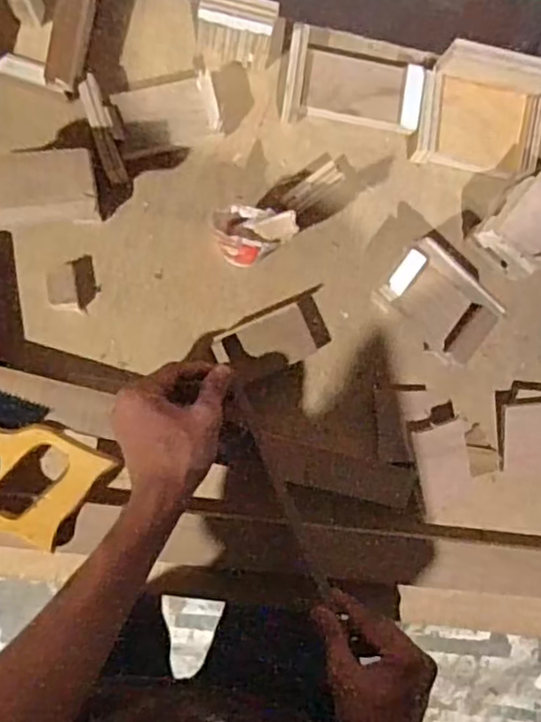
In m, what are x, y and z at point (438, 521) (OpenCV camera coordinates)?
(0.158, 0.151, 0.626)

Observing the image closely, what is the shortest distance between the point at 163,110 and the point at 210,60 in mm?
69

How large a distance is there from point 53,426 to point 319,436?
232 mm

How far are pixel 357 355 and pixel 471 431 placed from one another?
133 mm

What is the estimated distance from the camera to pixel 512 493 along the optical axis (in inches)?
25.29

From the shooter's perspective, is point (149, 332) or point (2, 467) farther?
point (149, 332)

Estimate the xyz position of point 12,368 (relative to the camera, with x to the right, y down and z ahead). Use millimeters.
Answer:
(-218, 7, 579)

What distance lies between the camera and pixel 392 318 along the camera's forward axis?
62.6 cm

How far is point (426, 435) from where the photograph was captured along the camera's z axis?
61.0 centimetres

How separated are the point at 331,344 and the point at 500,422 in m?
0.18

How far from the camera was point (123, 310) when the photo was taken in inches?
23.81

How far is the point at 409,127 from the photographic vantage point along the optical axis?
2.031 feet

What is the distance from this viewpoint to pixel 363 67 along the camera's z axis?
24.20 inches

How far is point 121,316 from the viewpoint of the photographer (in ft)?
1.98

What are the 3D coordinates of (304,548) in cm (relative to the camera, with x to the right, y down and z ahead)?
(3.0, 16.4, 58.4)

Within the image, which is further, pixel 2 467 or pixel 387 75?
pixel 387 75

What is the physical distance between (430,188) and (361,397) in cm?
20.6

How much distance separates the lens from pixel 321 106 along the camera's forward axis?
621 millimetres

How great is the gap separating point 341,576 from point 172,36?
0.50 meters

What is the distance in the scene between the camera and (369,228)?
0.63 metres

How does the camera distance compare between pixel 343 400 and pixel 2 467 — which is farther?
pixel 343 400
